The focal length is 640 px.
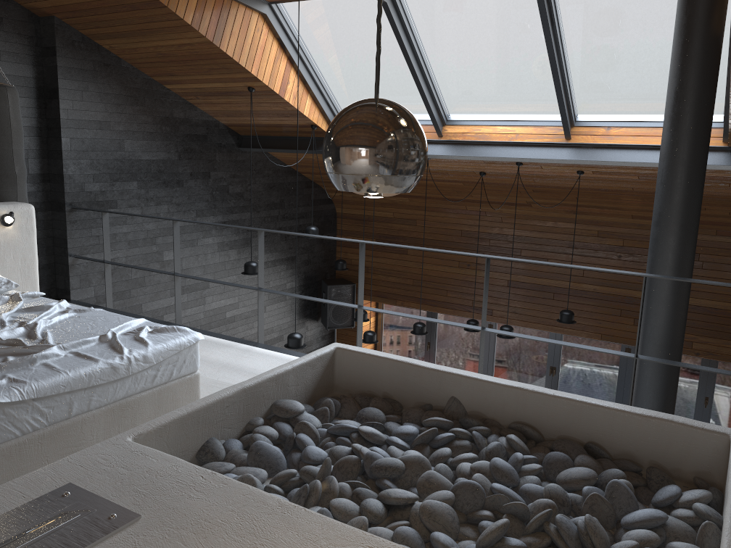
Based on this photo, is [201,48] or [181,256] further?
[181,256]

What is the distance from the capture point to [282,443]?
8.74ft

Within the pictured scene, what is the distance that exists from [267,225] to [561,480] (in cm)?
680

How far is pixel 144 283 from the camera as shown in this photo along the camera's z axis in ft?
23.0

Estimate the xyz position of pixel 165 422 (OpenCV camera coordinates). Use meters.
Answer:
(-0.71, 0.53, 2.28)

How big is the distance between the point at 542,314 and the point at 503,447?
21.0ft

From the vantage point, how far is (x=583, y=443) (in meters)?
2.61

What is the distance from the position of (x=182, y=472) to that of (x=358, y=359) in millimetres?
1323

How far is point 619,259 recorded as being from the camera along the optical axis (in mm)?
7990

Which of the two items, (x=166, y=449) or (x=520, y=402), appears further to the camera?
(x=520, y=402)

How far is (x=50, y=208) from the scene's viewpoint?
243 inches

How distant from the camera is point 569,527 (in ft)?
6.39

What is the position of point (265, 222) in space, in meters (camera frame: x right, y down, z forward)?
(-1.34, -0.69, 8.62)

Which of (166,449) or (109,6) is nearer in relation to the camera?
(166,449)

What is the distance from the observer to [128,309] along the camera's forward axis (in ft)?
22.5

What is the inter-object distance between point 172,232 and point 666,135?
519 centimetres

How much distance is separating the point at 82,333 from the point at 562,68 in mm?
4353

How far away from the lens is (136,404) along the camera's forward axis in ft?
9.45

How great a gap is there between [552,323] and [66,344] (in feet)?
22.6

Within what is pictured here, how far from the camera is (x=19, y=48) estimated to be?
572 centimetres

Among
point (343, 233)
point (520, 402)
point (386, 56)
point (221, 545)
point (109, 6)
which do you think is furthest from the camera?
point (343, 233)

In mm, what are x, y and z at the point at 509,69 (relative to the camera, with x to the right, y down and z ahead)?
(1304, -1856, 5820)

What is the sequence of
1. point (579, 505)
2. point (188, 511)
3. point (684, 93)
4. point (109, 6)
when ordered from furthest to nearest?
point (109, 6)
point (684, 93)
point (579, 505)
point (188, 511)
